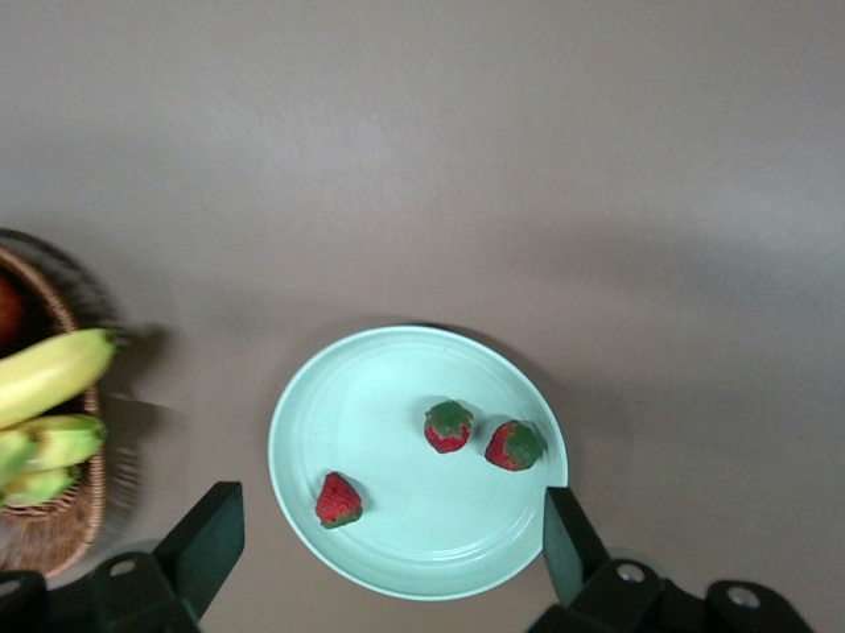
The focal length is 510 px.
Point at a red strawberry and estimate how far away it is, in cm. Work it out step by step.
Position in the image: (338, 508)
Endpoints: (325, 479), (346, 522)
Apparent size = sqrt((346 - 325)^2 + (522 - 479)^2) = 48 px
Actual size ≈ 3.3 cm
Depth = focal length * actual size / apparent size = 510 * 3.3 / 48 = 35.1 cm
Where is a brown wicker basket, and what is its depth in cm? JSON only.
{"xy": [45, 537], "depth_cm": 40.7}
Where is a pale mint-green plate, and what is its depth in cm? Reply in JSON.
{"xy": [450, 526], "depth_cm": 36.2}
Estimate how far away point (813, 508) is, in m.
0.327
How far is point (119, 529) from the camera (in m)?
0.414
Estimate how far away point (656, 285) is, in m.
0.311
